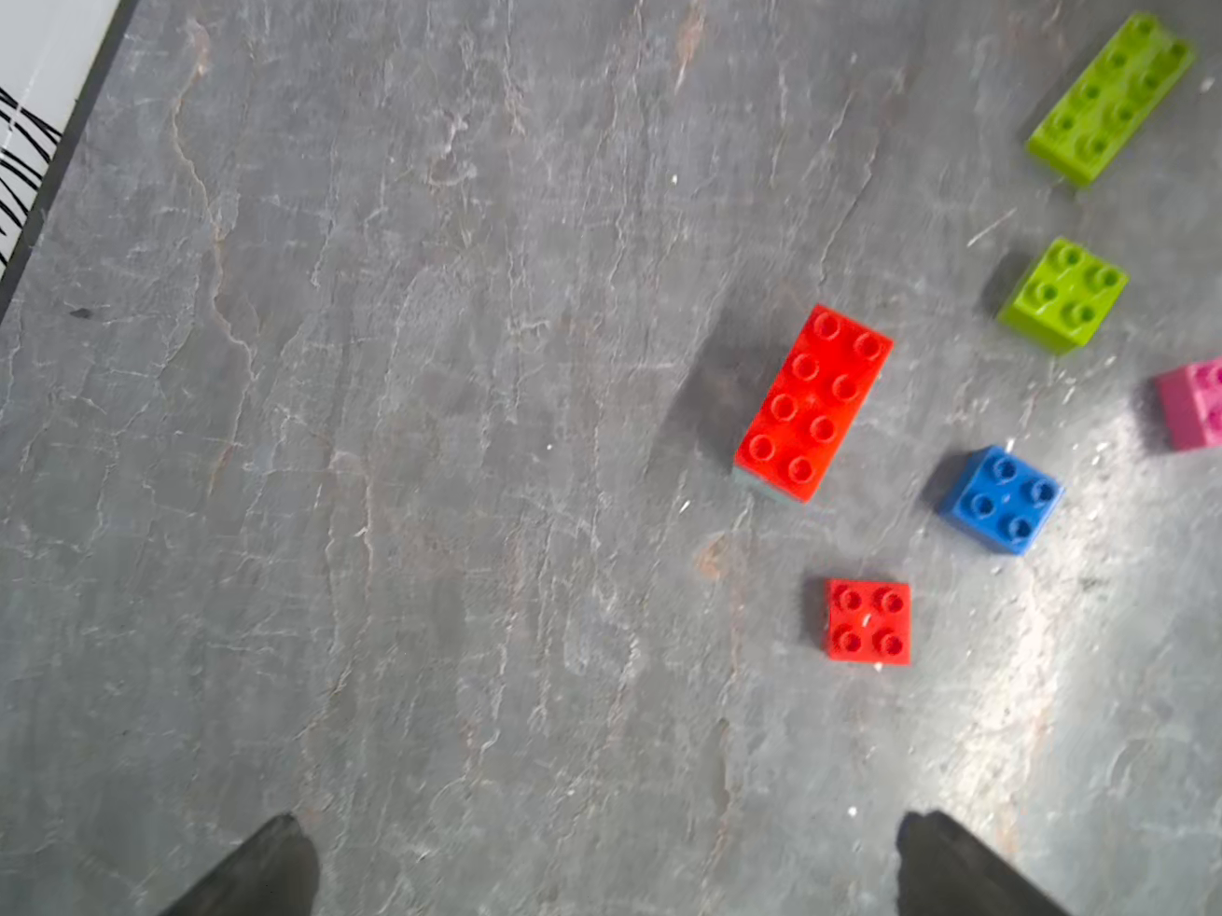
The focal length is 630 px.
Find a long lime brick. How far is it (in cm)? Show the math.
Position in the image: (1098, 116)
Edges: (1082, 75), (1141, 124)
Apparent span = √((1141 - 1082)² + (124 - 75)²) = 77 px
Real span ≈ 3.1 cm
Distance from the camera = focal length × real span / apparent span = 630 × 3.1 / 77 = 25.4 cm
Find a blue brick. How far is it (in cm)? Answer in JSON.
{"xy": [1005, 496], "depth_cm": 25.5}
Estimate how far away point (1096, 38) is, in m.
0.280
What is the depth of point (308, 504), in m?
0.329
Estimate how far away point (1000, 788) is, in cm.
26.5
